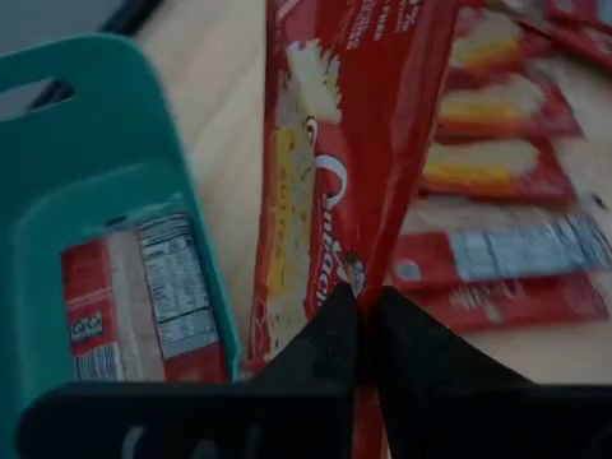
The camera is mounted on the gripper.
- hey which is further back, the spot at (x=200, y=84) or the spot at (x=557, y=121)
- the spot at (x=200, y=84)
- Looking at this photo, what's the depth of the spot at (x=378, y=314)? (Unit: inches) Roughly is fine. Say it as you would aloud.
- three inches
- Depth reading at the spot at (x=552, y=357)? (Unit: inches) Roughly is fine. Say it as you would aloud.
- eleven inches
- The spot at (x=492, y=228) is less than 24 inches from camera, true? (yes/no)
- yes
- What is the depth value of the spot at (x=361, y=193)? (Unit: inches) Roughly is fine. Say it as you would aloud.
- four inches
